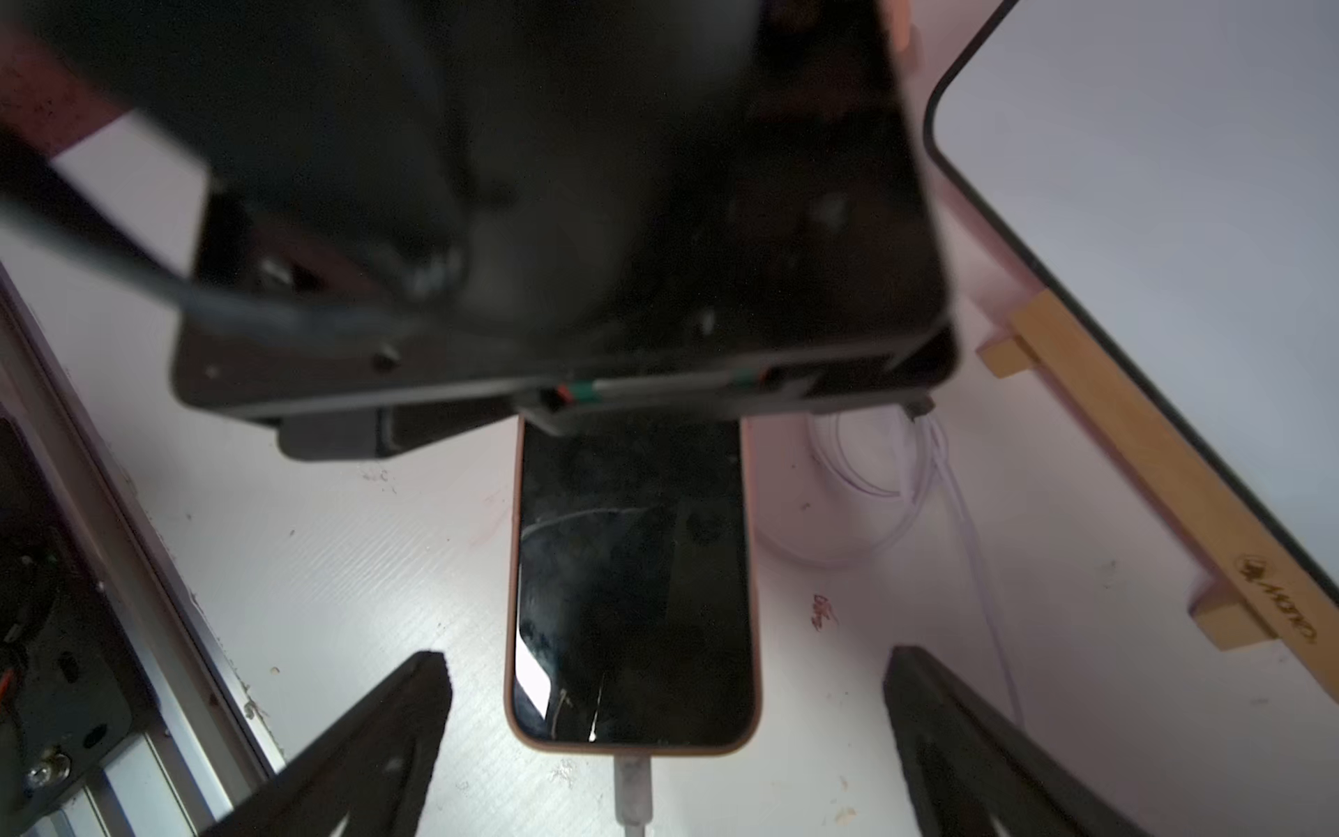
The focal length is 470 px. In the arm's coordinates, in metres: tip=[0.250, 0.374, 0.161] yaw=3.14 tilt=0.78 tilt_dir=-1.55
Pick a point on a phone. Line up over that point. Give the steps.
Phone: pixel (630, 579)
Where the gripper would land: (666, 649)
Offset right in the image: about -0.011 m
Offset up in the image: about 0.018 m
Image right, in the arm's axes = (cos(yaw), sin(yaw)) = (cos(3.14), sin(3.14)) = (-1.000, 0.002)
Image up, in the arm's axes = (-sin(yaw), cos(yaw)) = (-0.002, -1.000)
Move = offset right * image right + offset up * image up = -0.011 * (-1.000, 0.002) + 0.018 * (-0.002, -1.000) = (0.011, -0.018) m
Goal = tip + move = (0.250, 0.374) + (0.011, -0.018) = (0.261, 0.356) m
Length of the move = sqrt(0.011^2 + (-0.018)^2) = 0.021 m
Already lined up (within 0.02 m)? 0.021 >= 0.02, so no
